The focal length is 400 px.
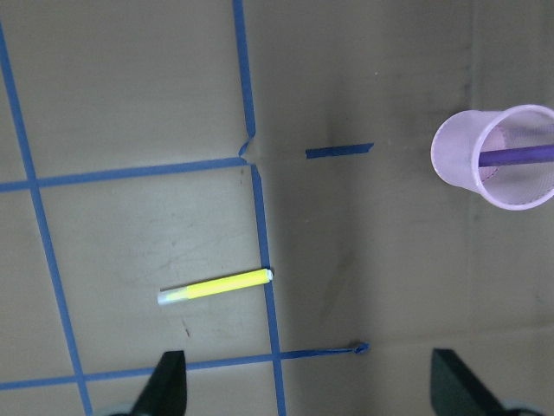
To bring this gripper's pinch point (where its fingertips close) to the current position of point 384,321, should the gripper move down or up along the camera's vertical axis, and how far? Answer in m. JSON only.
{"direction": "down", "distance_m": 0.080}

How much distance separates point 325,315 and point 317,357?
5.7 centimetres

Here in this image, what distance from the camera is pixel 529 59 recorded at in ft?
1.386

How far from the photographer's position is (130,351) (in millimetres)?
483

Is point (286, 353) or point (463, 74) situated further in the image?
point (286, 353)

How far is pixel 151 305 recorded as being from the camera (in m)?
0.471

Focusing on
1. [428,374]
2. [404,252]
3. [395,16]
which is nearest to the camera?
[395,16]

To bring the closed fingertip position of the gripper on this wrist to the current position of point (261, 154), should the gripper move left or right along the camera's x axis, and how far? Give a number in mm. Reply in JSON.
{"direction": "left", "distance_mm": 32}

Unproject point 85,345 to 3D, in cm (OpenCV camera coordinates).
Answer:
(-23.4, 16.5, 47.9)

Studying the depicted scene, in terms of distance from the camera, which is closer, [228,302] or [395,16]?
[395,16]

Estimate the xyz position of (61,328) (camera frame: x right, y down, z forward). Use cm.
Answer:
(-26.0, 14.4, 47.4)

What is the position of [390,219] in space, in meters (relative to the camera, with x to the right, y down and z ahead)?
(0.126, 0.014, 0.457)

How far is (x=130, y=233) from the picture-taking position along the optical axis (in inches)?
17.75

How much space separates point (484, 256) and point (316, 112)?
0.260 m

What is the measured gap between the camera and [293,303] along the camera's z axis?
1.561ft

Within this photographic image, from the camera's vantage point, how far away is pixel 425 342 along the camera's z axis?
1.615 feet

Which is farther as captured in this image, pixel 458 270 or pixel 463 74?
pixel 458 270

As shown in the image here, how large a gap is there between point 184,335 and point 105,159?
0.736ft

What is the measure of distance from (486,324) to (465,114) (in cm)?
25.9

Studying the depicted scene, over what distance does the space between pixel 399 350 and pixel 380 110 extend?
0.290 metres

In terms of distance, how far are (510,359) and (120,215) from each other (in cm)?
50.4

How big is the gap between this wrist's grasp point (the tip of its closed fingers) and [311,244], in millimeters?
301

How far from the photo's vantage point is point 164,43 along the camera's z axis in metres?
0.408

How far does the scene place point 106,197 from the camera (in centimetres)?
44.1

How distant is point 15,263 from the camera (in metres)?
0.454

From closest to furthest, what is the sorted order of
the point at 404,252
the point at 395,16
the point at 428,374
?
the point at 395,16 < the point at 404,252 < the point at 428,374

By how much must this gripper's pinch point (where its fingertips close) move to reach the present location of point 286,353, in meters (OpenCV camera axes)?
(-0.004, 0.119, 0.329)
